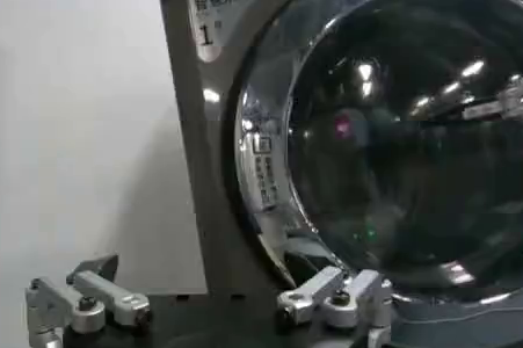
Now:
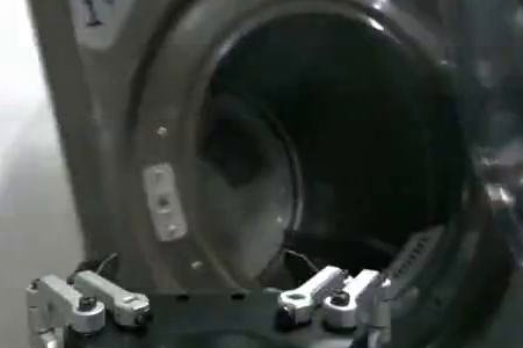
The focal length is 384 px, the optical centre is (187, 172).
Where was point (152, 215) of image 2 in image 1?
[238, 184]
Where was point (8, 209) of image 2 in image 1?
[153, 176]
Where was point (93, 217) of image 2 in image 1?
[197, 182]
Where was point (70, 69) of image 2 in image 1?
[188, 76]
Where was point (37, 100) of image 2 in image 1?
hidden
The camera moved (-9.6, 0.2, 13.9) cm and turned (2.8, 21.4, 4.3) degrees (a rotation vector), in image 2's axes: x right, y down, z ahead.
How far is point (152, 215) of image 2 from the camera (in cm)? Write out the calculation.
In image 1: (238, 184)
Lens distortion: small
With the camera's turn undone = (238, 184) rotated by (-2.8, -21.4, -4.3) degrees = (94, 205)
Disparity in x = 94 - 152 = -58 px
Pixels from centre = 94 - 187 = -93 px
Depth = (focal length * move right - pixels from centre * move ahead) / disparity = (384 * (-9.6) - (-93) * 13.9) / (-58) = (-3686.4 - (-1292.7)) / (-58) = -2393.7 / (-58) = 41.3 cm
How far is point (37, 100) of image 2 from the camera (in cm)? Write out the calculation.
In image 1: hidden, so can't triangulate
Depth: about 108.2 cm
